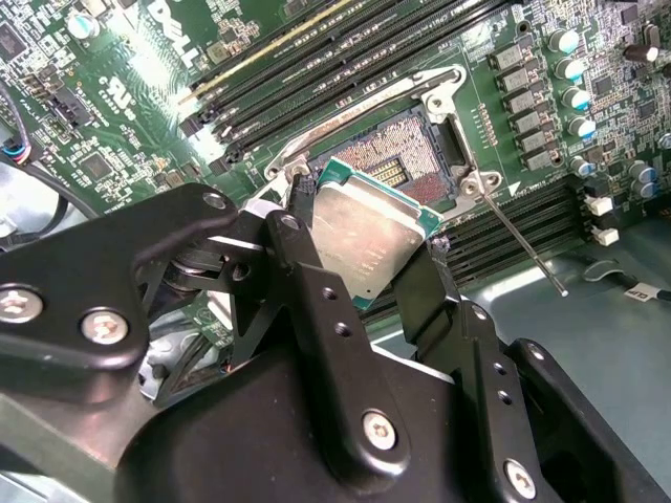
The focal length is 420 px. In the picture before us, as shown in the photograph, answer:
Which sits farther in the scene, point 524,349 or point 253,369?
point 524,349

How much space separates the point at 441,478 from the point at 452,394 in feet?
0.08

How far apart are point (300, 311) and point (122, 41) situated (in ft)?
0.51

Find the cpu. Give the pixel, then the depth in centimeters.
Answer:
(369, 238), 14.9 centimeters

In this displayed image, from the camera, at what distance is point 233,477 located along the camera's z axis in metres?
0.06

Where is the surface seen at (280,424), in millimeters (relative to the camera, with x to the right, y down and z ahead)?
(-9, 28, 66)

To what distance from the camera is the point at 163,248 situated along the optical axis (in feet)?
0.28

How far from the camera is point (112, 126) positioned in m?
0.19

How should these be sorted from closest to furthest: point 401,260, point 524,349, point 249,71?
1. point 524,349
2. point 401,260
3. point 249,71

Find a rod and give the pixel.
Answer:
(533, 253)

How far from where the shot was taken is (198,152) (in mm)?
197

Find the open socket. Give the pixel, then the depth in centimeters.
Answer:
(418, 155), 19.8 centimeters

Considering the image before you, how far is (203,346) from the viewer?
27.7 centimetres

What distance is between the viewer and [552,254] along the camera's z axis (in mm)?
232

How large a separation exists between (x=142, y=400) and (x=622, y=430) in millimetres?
175

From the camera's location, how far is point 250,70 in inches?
6.97

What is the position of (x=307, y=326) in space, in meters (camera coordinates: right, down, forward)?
(-0.005, 0.015, 0.081)

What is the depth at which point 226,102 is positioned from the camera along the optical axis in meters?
0.18

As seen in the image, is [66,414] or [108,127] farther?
[108,127]

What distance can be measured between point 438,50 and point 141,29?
0.12 metres
